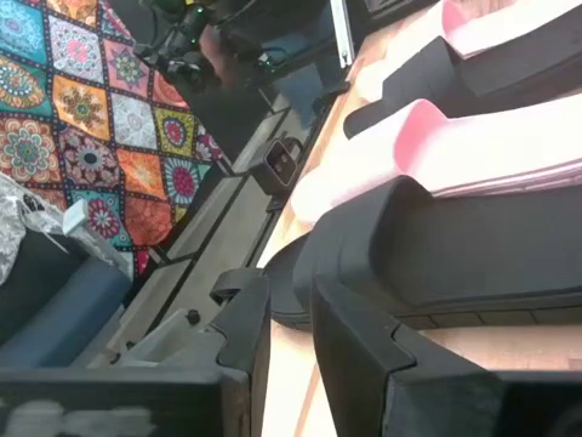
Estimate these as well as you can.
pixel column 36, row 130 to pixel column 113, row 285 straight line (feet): 3
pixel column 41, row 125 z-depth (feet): 6
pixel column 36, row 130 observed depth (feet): 6
